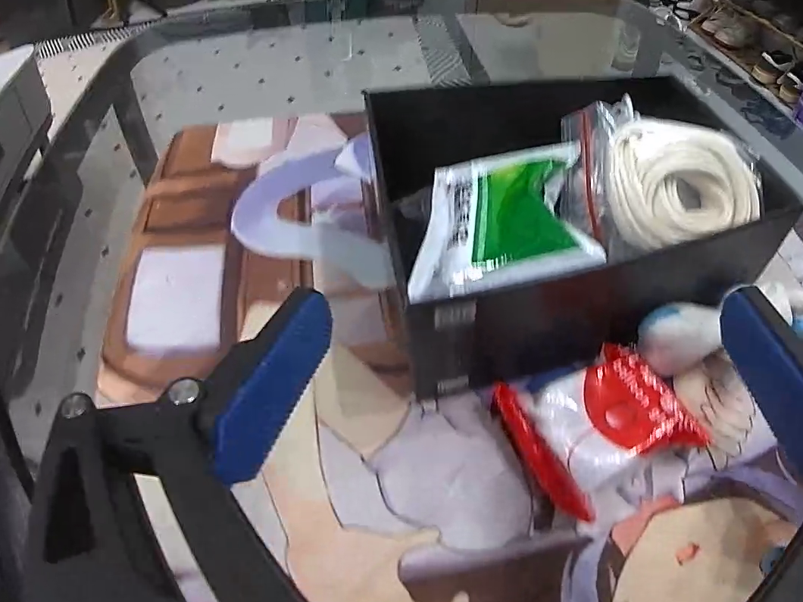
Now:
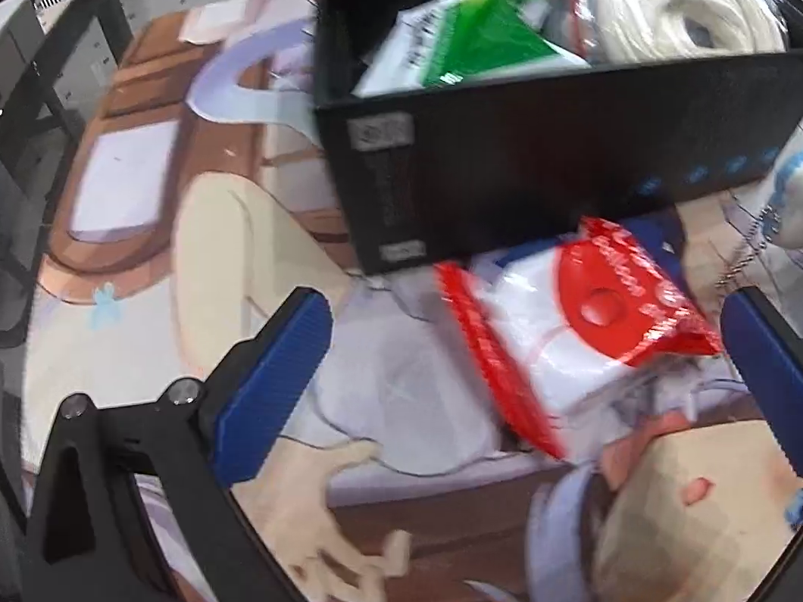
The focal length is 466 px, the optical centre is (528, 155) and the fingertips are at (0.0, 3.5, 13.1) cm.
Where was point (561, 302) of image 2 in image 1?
[589, 413]
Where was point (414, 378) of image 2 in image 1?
[465, 480]
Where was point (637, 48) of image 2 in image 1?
[640, 219]
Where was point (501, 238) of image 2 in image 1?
[532, 366]
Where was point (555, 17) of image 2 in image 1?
[572, 189]
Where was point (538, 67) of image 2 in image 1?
[567, 257]
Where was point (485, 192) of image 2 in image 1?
[523, 341]
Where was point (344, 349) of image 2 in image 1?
[408, 459]
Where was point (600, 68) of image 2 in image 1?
[614, 256]
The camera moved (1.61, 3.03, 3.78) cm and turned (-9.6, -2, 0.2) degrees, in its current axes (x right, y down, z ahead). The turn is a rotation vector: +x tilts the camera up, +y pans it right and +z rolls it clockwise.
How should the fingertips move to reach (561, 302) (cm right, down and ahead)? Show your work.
Same point in image 1: (589, 413)
Lens distortion: too large to triangulate
Estimated depth ≈ 12.4 cm
Right of the camera ≈ 0.9 cm
Down from the camera ≈ 4.1 cm
Offset = (right, down, depth) - fingertips = (0.9, 4.1, 12.4) - (0.0, 3.5, 13.1) = (0.9, 0.6, -0.7) cm
Would the fingertips close on that exact spot? yes
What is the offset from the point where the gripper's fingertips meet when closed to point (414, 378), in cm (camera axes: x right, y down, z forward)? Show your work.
Same point in image 1: (465, 480)
Lens distortion: large, but it mostly cancels out here
With the camera's turn undone = (465, 480) rotated by (9.6, 2, -0.2) degrees = (487, 374)
Shift in x = 487 - 414 = 73 px
Pixels from centre = 487 - 528 = -41 px
Depth = (focal length · move right - pixels from centre · move ahead) / shift = (466 · 1.61 - (-41) · 3.78) / 73 = (750.26 - (-154.98)) / 73 = 905.24 / 73 = 12.4 cm
Right of the camera ≈ -3.4 cm
Down from the camera ≈ 6.6 cm
Offset = (right, down, depth) - fingertips = (-3.4, 6.6, 12.4) - (0.0, 3.5, 13.1) = (-3.4, 3.1, -0.7) cm
Would the fingertips close on that exact spot? no
